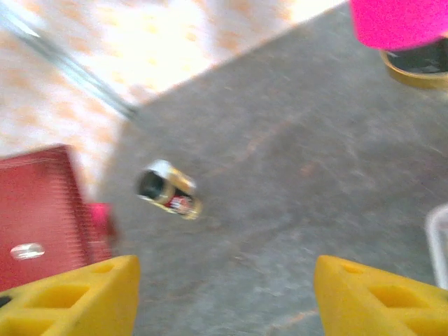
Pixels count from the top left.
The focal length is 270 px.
- To put the red cover @ (x=44, y=211) dead centre, is aiming the camera a bit more to the right the correct fix?
1: no
2: yes
- 1
- Sorting detections by x descending, would the white tray @ (x=437, y=217) come before or after an object sitting exactly at the image centre?
1: before
2: after
- 1
- Which side should I shove the white tray @ (x=437, y=217) from, right or left, so it slides out of the frame across the more distant side edge?
1: left
2: right
- 2
